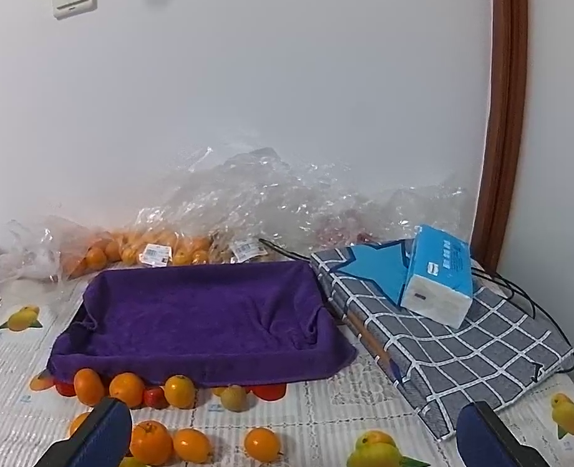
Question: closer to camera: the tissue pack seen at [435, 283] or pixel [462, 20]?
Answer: the tissue pack seen at [435, 283]

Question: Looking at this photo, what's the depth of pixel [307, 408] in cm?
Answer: 36.9 cm

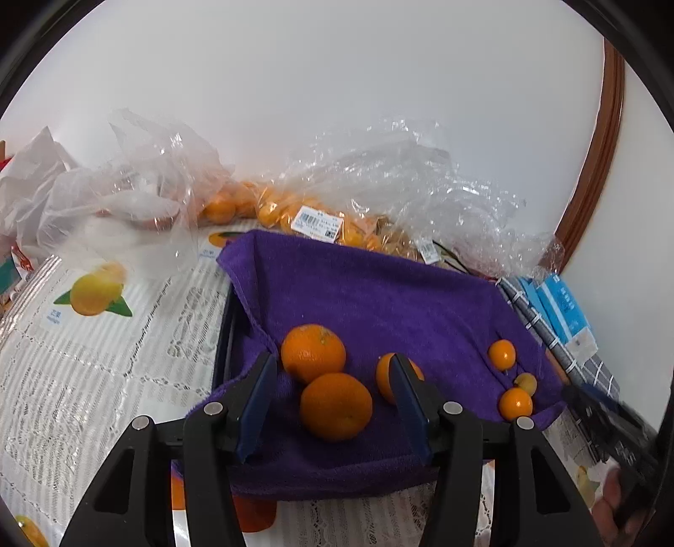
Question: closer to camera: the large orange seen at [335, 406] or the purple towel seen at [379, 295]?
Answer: the large orange

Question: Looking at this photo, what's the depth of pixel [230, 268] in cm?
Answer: 18.3 cm

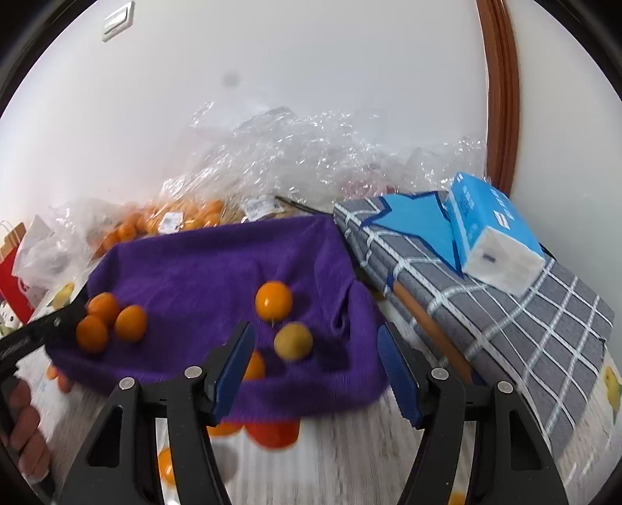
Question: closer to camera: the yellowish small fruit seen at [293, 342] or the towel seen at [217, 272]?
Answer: the yellowish small fruit

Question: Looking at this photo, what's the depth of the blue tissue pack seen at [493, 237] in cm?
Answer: 16.3 cm

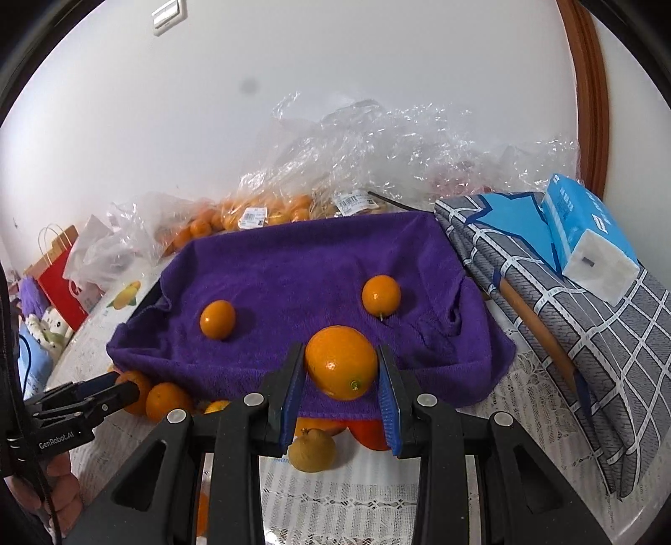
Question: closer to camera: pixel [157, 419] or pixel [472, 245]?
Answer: pixel [157, 419]

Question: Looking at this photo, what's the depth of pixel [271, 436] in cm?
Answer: 6.6 cm

